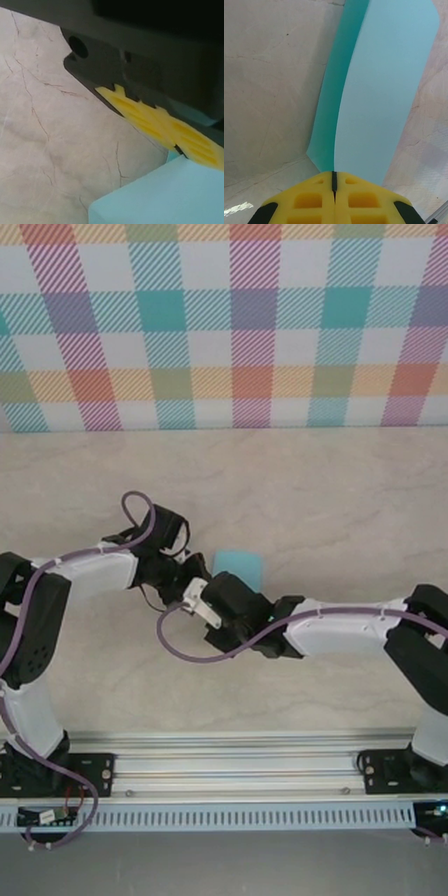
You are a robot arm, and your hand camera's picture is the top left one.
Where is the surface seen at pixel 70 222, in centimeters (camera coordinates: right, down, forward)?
(-1.8, 4.9, 12.4)

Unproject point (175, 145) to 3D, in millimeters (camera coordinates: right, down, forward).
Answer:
(22, 12, 102)

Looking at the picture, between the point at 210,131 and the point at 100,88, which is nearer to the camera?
the point at 210,131

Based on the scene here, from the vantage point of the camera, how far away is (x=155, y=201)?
12.2 cm

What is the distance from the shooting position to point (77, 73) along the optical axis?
8.0cm

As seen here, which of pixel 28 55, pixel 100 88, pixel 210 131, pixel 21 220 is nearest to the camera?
pixel 210 131

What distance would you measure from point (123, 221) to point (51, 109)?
60 mm

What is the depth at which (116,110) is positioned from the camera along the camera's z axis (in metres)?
0.101

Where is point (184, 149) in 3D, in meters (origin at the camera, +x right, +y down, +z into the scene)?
(0.024, 0.013, 0.100)

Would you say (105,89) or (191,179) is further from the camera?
(191,179)

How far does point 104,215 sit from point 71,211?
0.61 inches

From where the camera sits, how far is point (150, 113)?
0.247 ft

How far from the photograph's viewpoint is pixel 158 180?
4.87 inches

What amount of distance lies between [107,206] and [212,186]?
0.047m

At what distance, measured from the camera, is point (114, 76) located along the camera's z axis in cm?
6.8

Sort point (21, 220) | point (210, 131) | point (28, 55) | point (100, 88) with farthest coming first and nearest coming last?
point (28, 55), point (21, 220), point (100, 88), point (210, 131)

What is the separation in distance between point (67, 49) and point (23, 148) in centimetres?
5.3

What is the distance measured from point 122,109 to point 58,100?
51 millimetres

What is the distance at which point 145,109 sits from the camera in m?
0.074

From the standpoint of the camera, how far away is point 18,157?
0.125m

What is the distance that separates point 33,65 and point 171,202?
8.8 cm

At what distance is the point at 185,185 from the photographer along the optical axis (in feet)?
0.412
